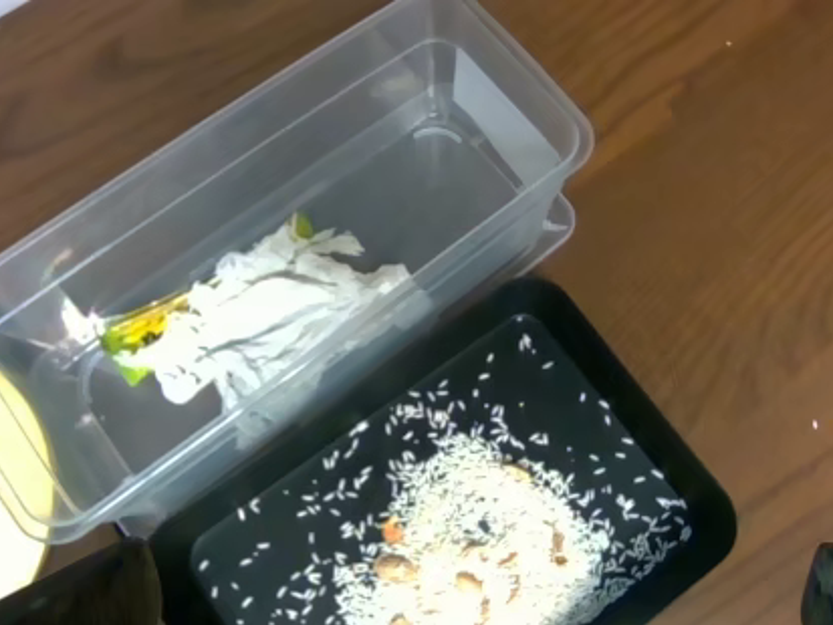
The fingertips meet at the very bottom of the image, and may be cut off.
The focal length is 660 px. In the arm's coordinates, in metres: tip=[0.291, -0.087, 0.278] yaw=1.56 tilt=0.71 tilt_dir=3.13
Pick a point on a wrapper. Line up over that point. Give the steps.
Wrapper: at (136, 331)
Going straight down, the gripper lands at: (474, 563)
Offset right in the picture ≈ -0.192 m
Offset up in the picture ≈ 0.125 m
Picture right, in the arm's axes = (cos(yaw), sin(yaw)) = (cos(1.56), sin(1.56)) = (0.011, 1.000)
Picture up, in the arm's axes = (-sin(yaw), cos(yaw)) = (-1.000, 0.011)
Move = offset right * picture right + offset up * picture up = -0.192 * (0.011, 1.000) + 0.125 * (-1.000, 0.011) = (-0.127, -0.191) m
New position = tip + move = (0.291, -0.087) + (-0.127, -0.191) = (0.164, -0.278) m
Length of the move = sqrt((-0.127)^2 + (-0.191)^2) = 0.229 m
Already lined up (within 0.02 m)? 0.229 >= 0.02, so no
